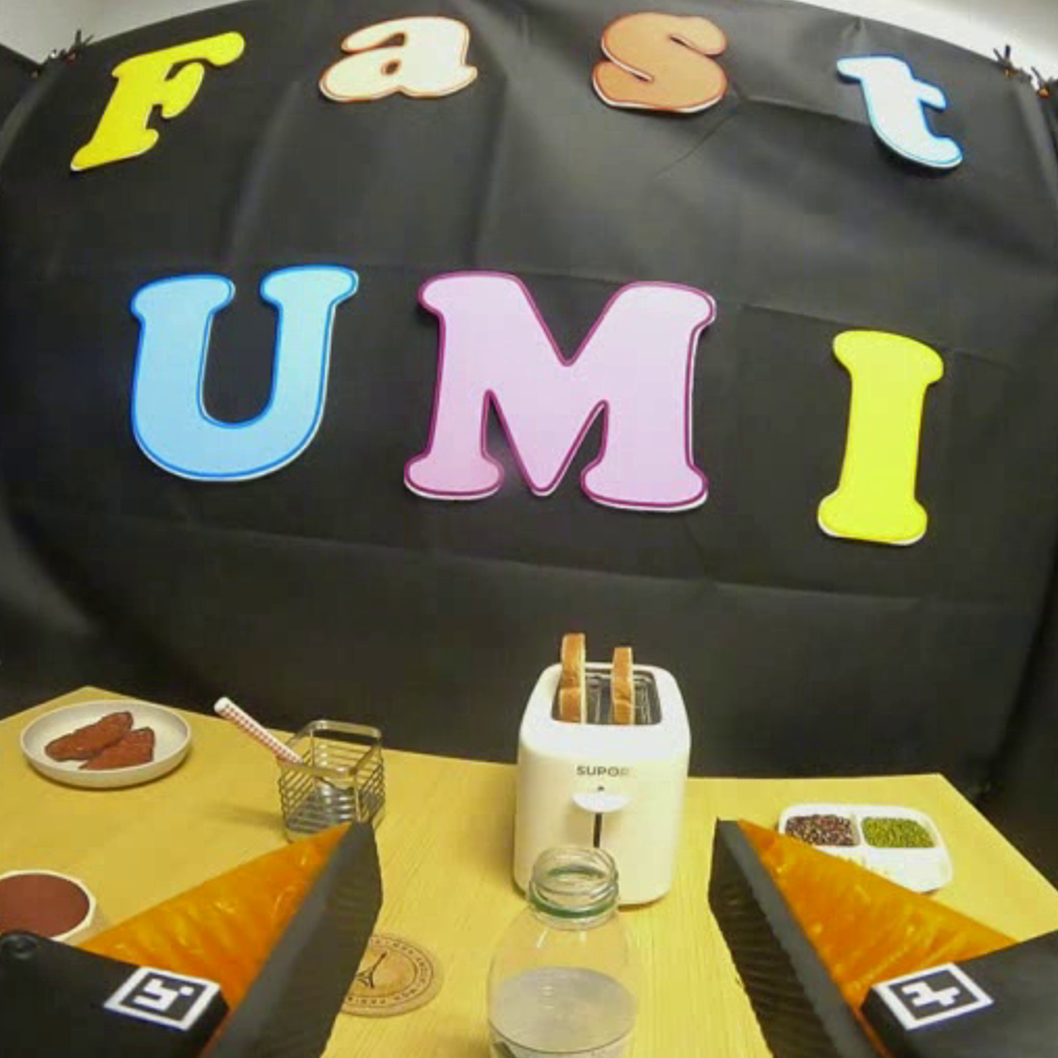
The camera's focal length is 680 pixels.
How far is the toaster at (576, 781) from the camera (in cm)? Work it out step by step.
Physical span ≈ 11.1 cm
Opposite edges: (516, 778), (685, 788)
Span in pixels = √((685 − 516)² + (788 − 778)²) = 169 px
Depth = focal length × physical span ÷ span in pixels = 680 × 11.1 ÷ 169 = 44.7 cm
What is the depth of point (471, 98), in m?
0.739
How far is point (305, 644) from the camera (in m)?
0.800
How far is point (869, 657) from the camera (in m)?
0.771
